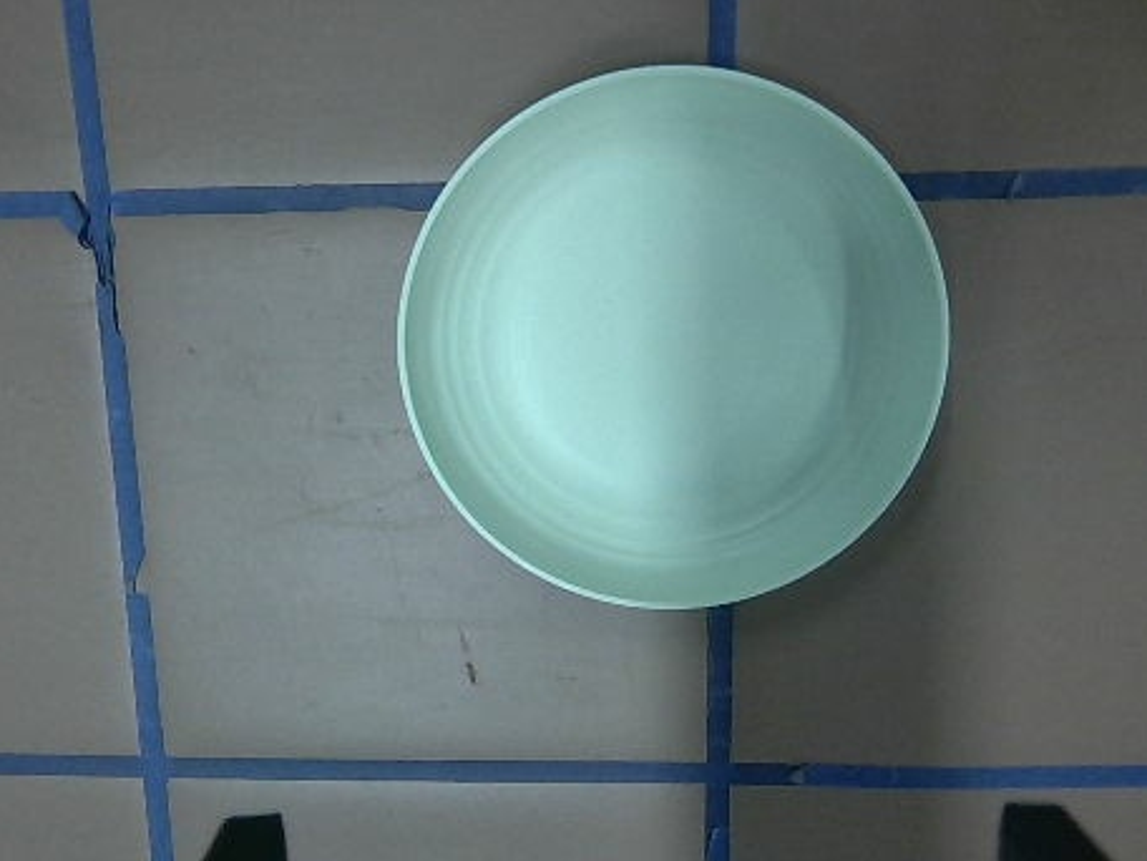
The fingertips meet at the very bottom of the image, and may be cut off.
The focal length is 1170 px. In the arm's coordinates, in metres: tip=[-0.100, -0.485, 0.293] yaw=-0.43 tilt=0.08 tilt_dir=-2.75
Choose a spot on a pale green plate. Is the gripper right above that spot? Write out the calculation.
Pale green plate: at (675, 305)
Going straight down, the gripper lands at: (622, 440)
Offset right in the picture ≈ 0.020 m
Offset up in the picture ≈ 0.052 m
Picture right, in the arm's axes = (cos(yaw), sin(yaw)) = (cos(-0.43), sin(-0.43)) = (0.909, -0.417)
Picture up, in the arm's axes = (-sin(yaw), cos(yaw)) = (0.417, 0.909)
Move = offset right × picture right + offset up × picture up = 0.020 × (0.909, -0.417) + 0.052 × (0.417, 0.909) = (0.040, 0.039) m
New position = tip + move = (-0.100, -0.485) + (0.040, 0.039) = (-0.060, -0.446) m
Length of the move = √(0.040² + 0.039²) = 0.056 m
Lined up (within 0.02 m)? 0.056 ≥ 0.02, so no
